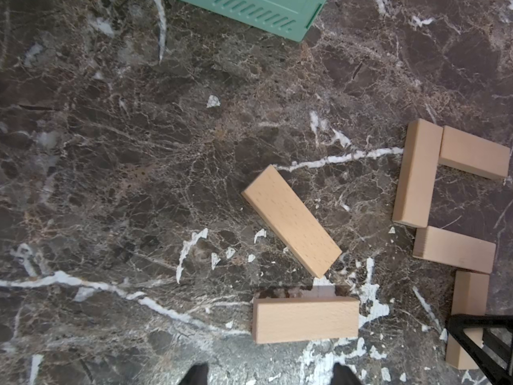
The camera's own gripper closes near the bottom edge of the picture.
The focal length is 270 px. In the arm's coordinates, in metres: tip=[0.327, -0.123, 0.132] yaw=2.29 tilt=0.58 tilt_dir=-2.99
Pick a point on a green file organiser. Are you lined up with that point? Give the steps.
Green file organiser: pixel (283, 11)
Going straight down, the gripper lands at: (219, 300)
Error right in the image: about 0.042 m
Error up in the image: about 0.197 m
Image right, in the arm's axes = (cos(yaw), sin(yaw)) = (cos(2.29), sin(2.29)) = (-0.659, 0.752)
Image up, in the arm's axes = (-sin(yaw), cos(yaw)) = (-0.752, -0.659)
Move = error right * image right + error up * image up = 0.042 * (-0.659, 0.752) + 0.197 * (-0.752, -0.659) = (-0.176, -0.098) m
Target = tip + move = (0.327, -0.123) + (-0.176, -0.098) = (0.151, -0.221) m
Distance to move = sqrt((-0.176)^2 + (-0.098)^2) = 0.201 m
Lined up (within 0.02 m)? 0.201 >= 0.02, so no
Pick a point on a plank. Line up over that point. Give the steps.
Plank: pixel (269, 194)
Going straight down, the gripper lands at: (219, 300)
Error right in the image: about 0.035 m
Error up in the image: about 0.075 m
Image right, in the arm's axes = (cos(yaw), sin(yaw)) = (cos(2.29), sin(2.29)) = (-0.659, 0.752)
Image up, in the arm's axes = (-sin(yaw), cos(yaw)) = (-0.752, -0.659)
Move = error right * image right + error up * image up = 0.035 * (-0.659, 0.752) + 0.075 * (-0.752, -0.659) = (-0.079, -0.023) m
Target = tip + move = (0.327, -0.123) + (-0.079, -0.023) = (0.248, -0.146) m
Distance to move = sqrt((-0.079)^2 + (-0.023)^2) = 0.082 m
Already lined up (within 0.02 m)? 0.082 >= 0.02, so no
